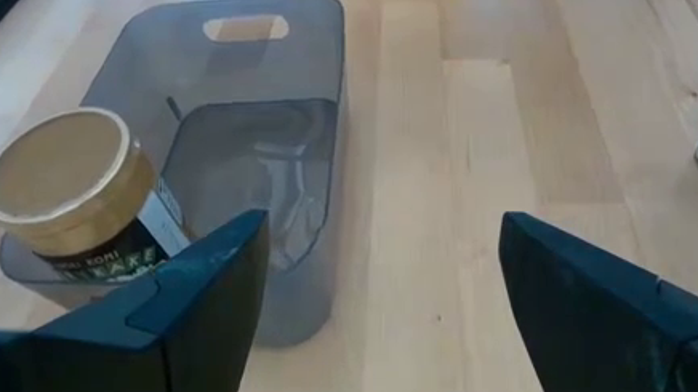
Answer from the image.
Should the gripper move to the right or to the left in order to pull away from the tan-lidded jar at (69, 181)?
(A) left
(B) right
(B)
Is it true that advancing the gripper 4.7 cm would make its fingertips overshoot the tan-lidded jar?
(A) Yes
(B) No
(B)
